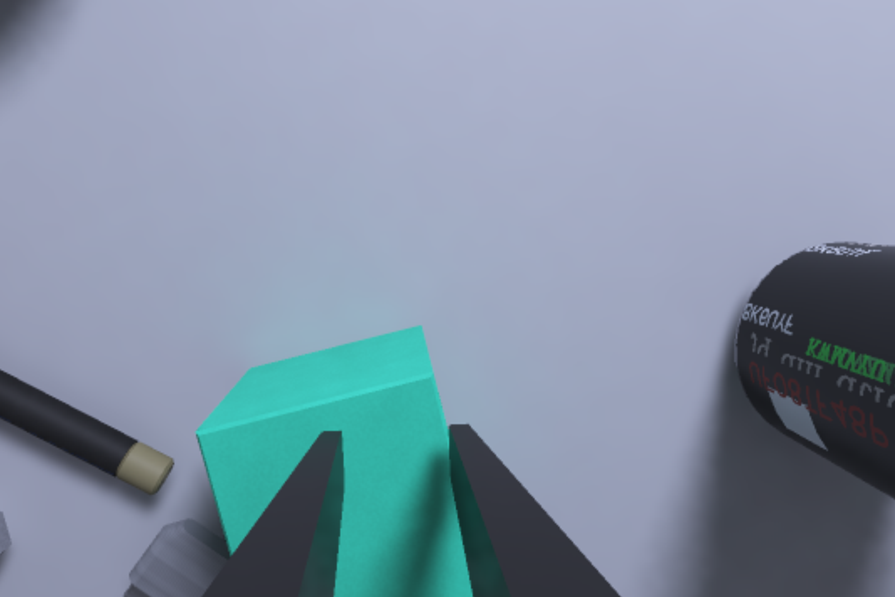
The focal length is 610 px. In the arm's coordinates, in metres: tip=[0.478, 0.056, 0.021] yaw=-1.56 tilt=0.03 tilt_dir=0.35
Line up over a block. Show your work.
Block: at (382, 470)
Spot straight below the gripper: (396, 440)
Offset right in the image: about -0.003 m
Offset up in the image: about -0.007 m
Image right, in the arm's axes = (cos(yaw), sin(yaw)) = (cos(-1.56), sin(-1.56)) = (0.011, -1.000)
Image up, in the arm's axes = (-sin(yaw), cos(yaw)) = (1.000, 0.011)
Move = offset right * image right + offset up * image up = -0.003 * (0.011, -1.000) + (-0.007) * (1.000, 0.011) = (-0.007, 0.003) m
Goal = tip + move = (0.478, 0.056) + (-0.007, 0.003) = (0.471, 0.059) m
Distance to move = sqrt((-0.007)^2 + 0.003^2) = 0.008 m
Lined up before the move (within 0.02 m)? 0.008 < 0.02, so yes
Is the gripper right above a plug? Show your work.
Plug: at (176, 572)
Spot straight below the gripper: (396, 440)
Offset right in the image: about -0.071 m
Offset up in the image: about -0.057 m
Image right, in the arm's axes = (cos(yaw), sin(yaw)) = (cos(-1.56), sin(-1.56)) = (0.011, -1.000)
Image up, in the arm's axes = (-sin(yaw), cos(yaw)) = (1.000, 0.011)
Move = offset right * image right + offset up * image up = -0.071 * (0.011, -1.000) + (-0.057) * (1.000, 0.011) = (-0.058, 0.070) m
Goal = tip + move = (0.478, 0.056) + (-0.058, 0.070) = (0.420, 0.126) m
Distance to move = sqrt((-0.058)^2 + 0.070^2) = 0.091 m
Lined up (within 0.02 m)? 0.091 >= 0.02, so no
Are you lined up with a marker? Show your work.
Marker: at (14, 401)
Spot straight below the gripper: (396, 440)
Offset right in the image: about -0.115 m
Offset up in the image: about 0.000 m
Image right, in the arm's axes = (cos(yaw), sin(yaw)) = (cos(-1.56), sin(-1.56)) = (0.011, -1.000)
Image up, in the arm's axes = (-sin(yaw), cos(yaw)) = (1.000, 0.011)
Move = offset right * image right + offset up * image up = -0.115 * (0.011, -1.000) + 0.000 * (1.000, 0.011) = (-0.001, 0.115) m
Goal = tip + move = (0.478, 0.056) + (-0.001, 0.115) = (0.477, 0.171) m
Distance to move = sqrt((-0.001)^2 + 0.115^2) = 0.115 m
Lined up (within 0.02 m)? 0.115 >= 0.02, so no
